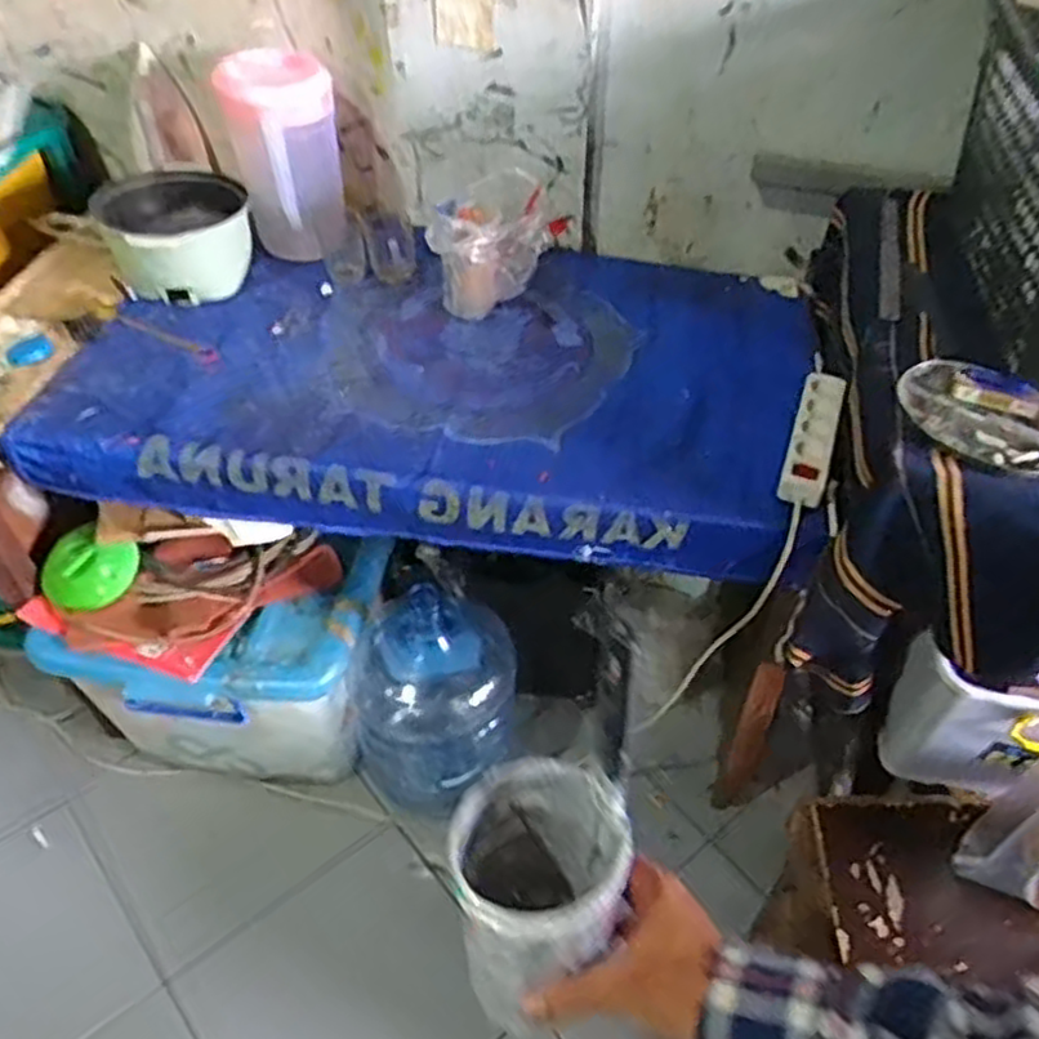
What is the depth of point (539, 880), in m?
0.492
